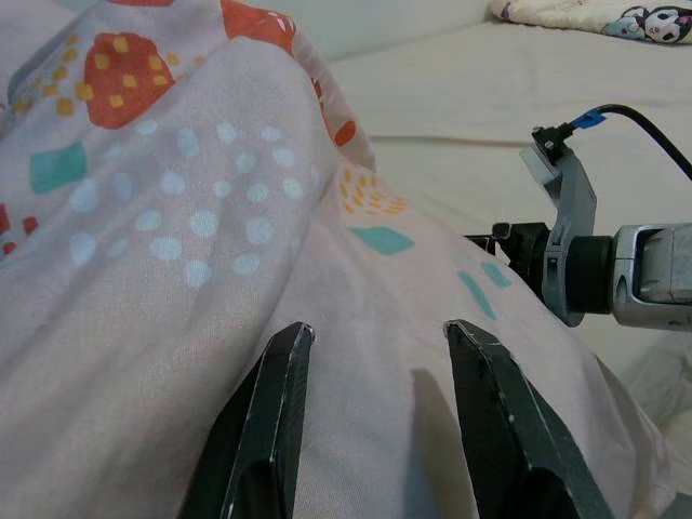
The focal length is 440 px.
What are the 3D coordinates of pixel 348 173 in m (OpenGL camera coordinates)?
(0.000, 0.042, -0.212)

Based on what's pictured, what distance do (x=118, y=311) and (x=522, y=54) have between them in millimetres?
1075

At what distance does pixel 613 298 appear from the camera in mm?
247

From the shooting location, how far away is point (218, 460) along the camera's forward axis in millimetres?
67

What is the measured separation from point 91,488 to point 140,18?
5.70 inches

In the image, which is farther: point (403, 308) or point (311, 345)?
point (403, 308)

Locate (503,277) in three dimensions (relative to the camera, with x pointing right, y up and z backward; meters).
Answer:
(0.067, -0.007, -0.191)

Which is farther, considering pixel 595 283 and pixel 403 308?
pixel 595 283

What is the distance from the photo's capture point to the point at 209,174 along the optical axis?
0.382 ft

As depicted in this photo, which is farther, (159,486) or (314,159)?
(314,159)

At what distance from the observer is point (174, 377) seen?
85mm

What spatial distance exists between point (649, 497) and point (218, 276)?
7.81 inches

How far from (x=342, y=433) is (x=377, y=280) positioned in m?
0.06

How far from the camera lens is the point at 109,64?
5.66 inches

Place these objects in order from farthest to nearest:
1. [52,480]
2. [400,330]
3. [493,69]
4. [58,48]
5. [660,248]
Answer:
[493,69], [660,248], [58,48], [400,330], [52,480]

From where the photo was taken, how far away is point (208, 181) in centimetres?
11.5

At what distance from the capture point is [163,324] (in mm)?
91

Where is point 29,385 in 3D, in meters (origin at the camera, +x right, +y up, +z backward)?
(-0.058, -0.023, -0.080)

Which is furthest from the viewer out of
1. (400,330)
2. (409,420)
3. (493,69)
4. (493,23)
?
(493,23)

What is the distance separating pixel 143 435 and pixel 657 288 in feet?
0.82

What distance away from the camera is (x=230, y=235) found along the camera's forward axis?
0.11 m

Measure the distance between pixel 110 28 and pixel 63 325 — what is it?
0.11m

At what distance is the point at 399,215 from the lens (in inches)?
7.98
